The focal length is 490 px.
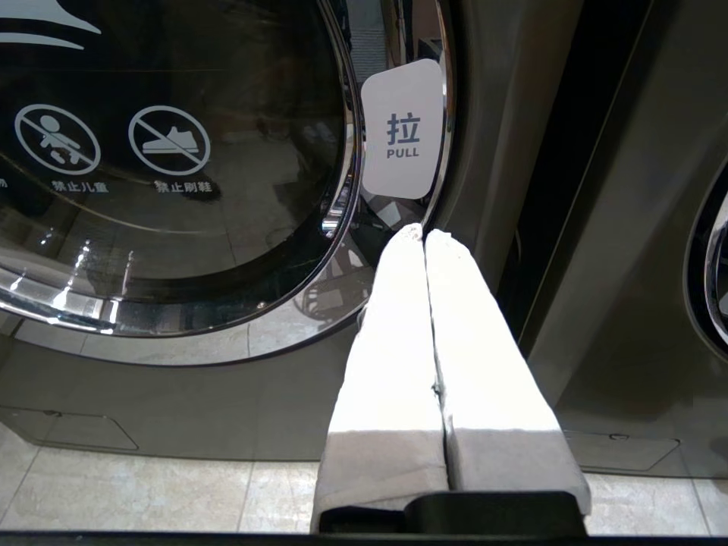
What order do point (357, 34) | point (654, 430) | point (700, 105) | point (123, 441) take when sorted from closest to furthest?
point (357, 34) < point (700, 105) < point (654, 430) < point (123, 441)

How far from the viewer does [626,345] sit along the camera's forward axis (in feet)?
1.564

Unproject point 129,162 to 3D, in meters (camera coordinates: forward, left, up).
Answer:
(0.355, 0.165, 0.078)

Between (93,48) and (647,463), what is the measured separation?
783 millimetres

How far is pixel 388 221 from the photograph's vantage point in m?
0.375

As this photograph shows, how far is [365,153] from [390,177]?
1.04 inches

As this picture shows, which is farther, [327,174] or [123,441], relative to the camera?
[123,441]

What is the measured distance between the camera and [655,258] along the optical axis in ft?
1.282

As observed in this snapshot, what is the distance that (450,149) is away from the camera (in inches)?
13.10

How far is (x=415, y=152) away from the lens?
33.1 cm

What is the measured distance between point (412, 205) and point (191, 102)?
6.39 inches

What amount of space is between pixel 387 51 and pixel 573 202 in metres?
0.213

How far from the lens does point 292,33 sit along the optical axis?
0.283m

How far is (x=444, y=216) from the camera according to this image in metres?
0.379

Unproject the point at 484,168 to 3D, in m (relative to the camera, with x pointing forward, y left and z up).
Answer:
(0.349, -0.085, 0.073)

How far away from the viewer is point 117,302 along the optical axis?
47.1 centimetres

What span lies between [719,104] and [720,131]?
1.9cm

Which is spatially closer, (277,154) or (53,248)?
(277,154)

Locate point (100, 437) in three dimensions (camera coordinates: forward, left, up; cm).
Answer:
(70.4, 37.0, -23.1)

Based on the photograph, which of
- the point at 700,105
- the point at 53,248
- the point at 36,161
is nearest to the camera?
the point at 700,105

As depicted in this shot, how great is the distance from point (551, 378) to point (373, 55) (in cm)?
41.2

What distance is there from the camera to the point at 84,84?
31.3cm

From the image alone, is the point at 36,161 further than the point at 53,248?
No
